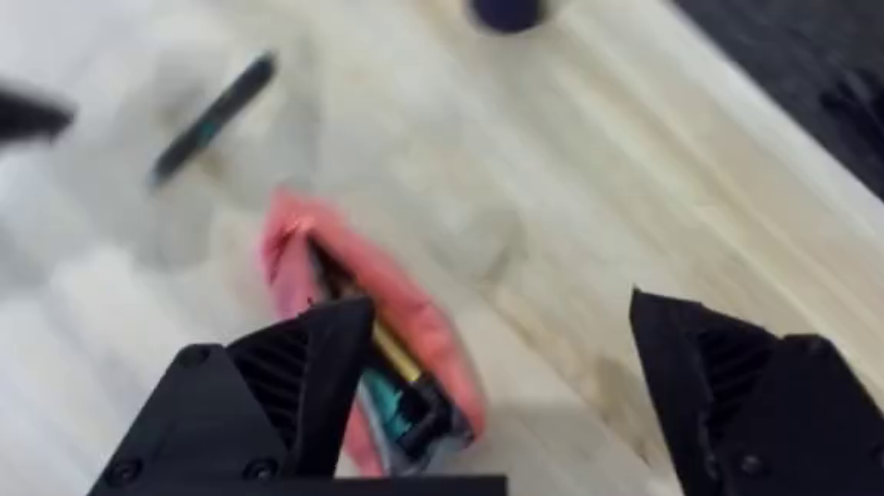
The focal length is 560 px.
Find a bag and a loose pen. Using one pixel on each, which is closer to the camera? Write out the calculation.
Bag: pixel (422, 320), depth ≈ 38.1 cm
Loose pen: pixel (216, 114), depth ≈ 46.9 cm
Compare the depths: 38.1 < 46.9
Closer: bag
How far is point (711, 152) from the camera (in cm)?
49.9
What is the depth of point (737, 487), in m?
0.103
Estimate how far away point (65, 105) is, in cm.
46.7
